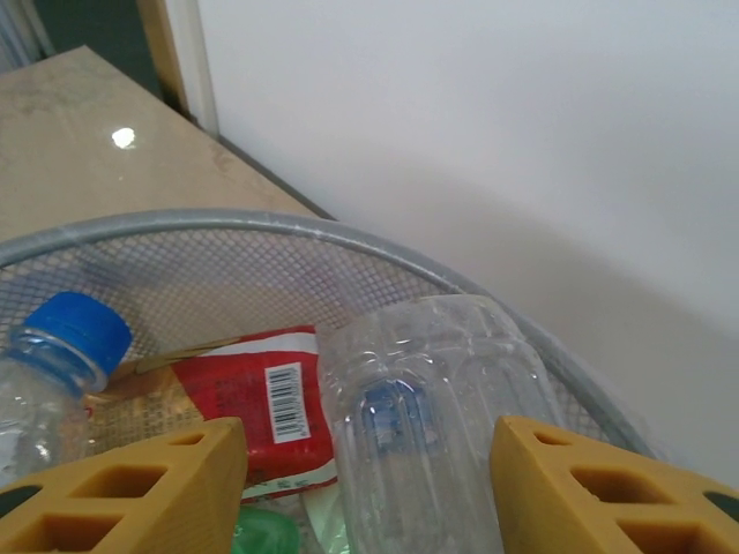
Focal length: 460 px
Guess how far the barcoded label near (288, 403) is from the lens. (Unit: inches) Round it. 6in
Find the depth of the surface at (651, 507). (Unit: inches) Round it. 2in
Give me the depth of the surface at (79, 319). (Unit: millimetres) 141mm
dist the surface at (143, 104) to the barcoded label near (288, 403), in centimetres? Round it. 59cm
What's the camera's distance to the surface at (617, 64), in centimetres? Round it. 26cm
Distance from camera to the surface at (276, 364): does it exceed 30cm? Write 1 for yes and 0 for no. 0
